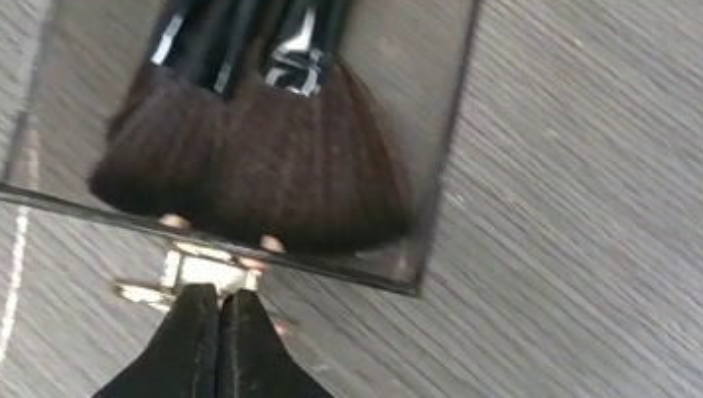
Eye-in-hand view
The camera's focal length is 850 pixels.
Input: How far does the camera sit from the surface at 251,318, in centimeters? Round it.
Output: 12 cm.
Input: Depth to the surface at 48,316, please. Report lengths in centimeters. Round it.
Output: 21 cm.
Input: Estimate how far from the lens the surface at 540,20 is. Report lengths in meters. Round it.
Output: 0.22 m.
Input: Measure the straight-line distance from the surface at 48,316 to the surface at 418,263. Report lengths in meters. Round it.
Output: 0.09 m.
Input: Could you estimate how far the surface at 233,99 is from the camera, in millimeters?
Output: 203 mm.
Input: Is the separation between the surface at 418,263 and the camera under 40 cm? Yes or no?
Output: Yes.
